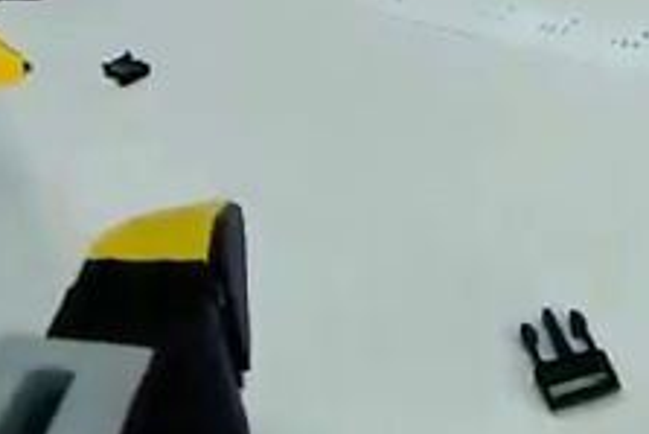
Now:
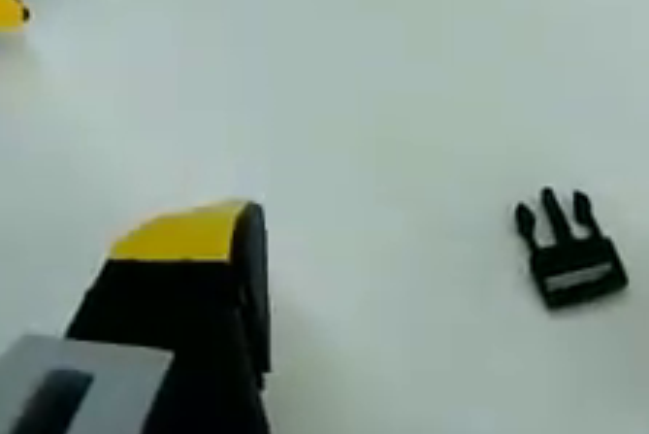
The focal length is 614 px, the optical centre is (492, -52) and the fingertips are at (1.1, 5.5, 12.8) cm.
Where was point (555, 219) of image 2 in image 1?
[555, 335]
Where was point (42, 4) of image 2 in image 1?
[44, 75]
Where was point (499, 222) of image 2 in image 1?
[503, 339]
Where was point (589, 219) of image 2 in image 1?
[584, 335]
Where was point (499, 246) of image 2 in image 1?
[503, 360]
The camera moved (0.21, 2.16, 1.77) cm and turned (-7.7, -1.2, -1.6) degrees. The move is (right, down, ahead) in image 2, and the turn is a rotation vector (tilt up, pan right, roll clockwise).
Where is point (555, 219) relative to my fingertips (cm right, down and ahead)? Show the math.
Same point in image 1: (555, 335)
Lens distortion: too large to triangulate
Estimated depth ≈ 13.9 cm
Right of the camera ≈ 1.5 cm
Down from the camera ≈ 6.6 cm
Offset = (right, down, depth) − fingertips = (1.5, 6.6, 13.9) − (1.1, 5.5, 12.8) = (0.4, 1.1, 1.1) cm
Between the fingers? maybe
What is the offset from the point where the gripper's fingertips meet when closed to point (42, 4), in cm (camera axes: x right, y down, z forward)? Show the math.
Same point in image 1: (44, 75)
Lens distortion: too large to triangulate
Estimated depth ≈ 24.0 cm
Right of the camera ≈ -22.0 cm
Down from the camera ≈ 2.7 cm
Offset = (right, down, depth) − fingertips = (-22.0, 2.7, 24.0) − (1.1, 5.5, 12.8) = (-23.1, -2.8, 11.2) cm
Between the fingers? no
